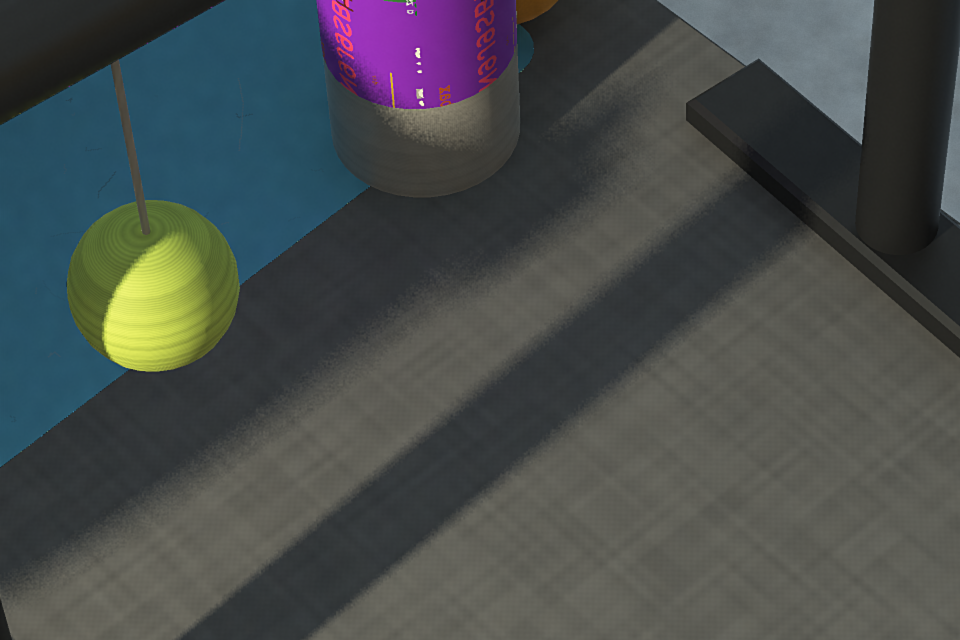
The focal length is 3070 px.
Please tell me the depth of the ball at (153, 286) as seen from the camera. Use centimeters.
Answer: 69.1
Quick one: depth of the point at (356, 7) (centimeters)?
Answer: 89.4
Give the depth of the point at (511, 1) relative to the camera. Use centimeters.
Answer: 91.6
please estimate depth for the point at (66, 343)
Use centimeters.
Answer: 92.0
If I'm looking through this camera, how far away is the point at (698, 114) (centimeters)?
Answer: 95.7
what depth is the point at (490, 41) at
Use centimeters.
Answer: 91.3
